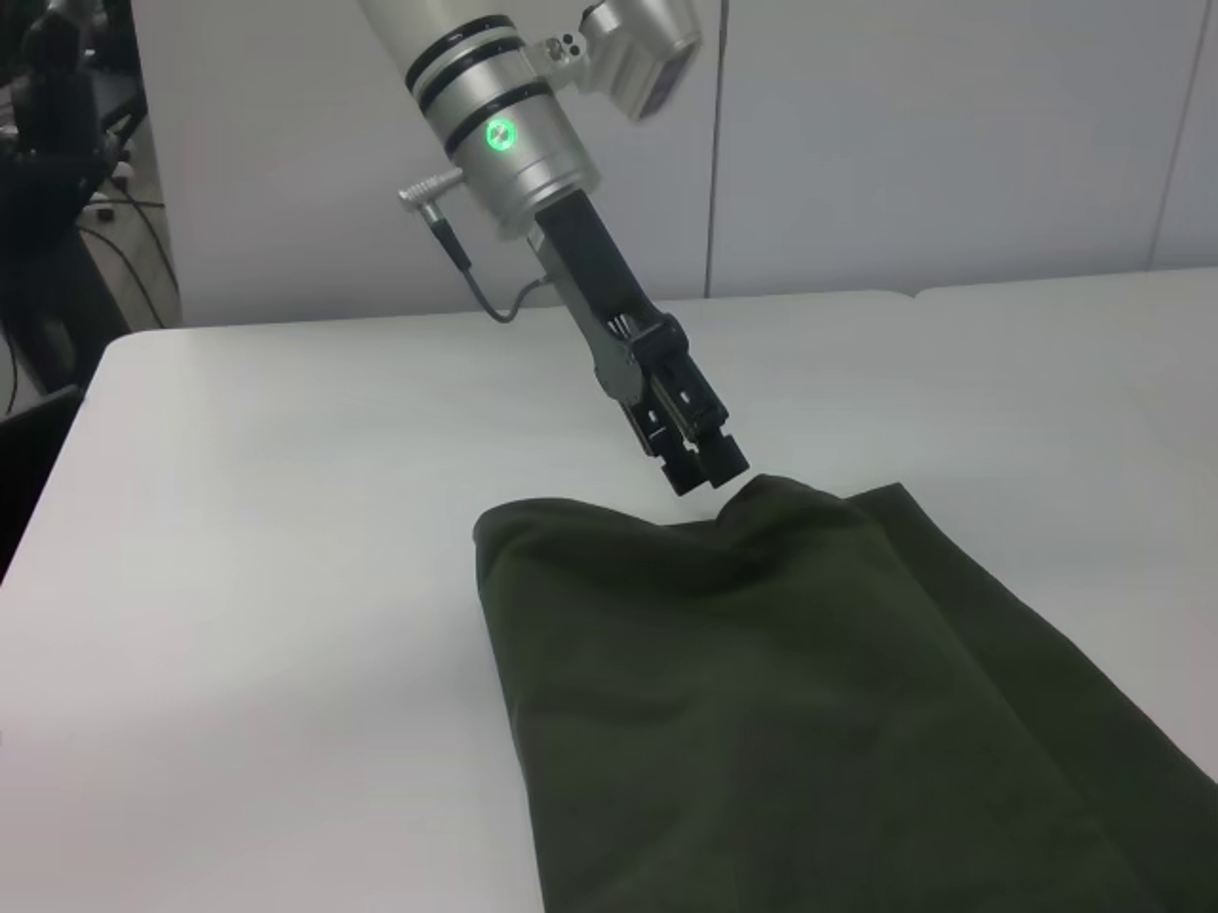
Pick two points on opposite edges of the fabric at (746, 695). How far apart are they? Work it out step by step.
True size ≈ 25.1 cm
Endpoints: (505, 695), (1121, 695)
Size in pixels = 1121 − 505 = 616 px
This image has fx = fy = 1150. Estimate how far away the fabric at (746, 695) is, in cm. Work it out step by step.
Depth = focal length × true size ÷ size in pixels = 1150 × 25.1 ÷ 616 = 46.9 cm
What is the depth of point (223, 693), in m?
0.471
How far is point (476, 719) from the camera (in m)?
0.459
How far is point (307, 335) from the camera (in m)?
0.823
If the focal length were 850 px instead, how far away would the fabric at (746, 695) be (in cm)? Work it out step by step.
Depth = focal length × true size ÷ size in pixels = 850 × 25.1 ÷ 616 = 34.6 cm
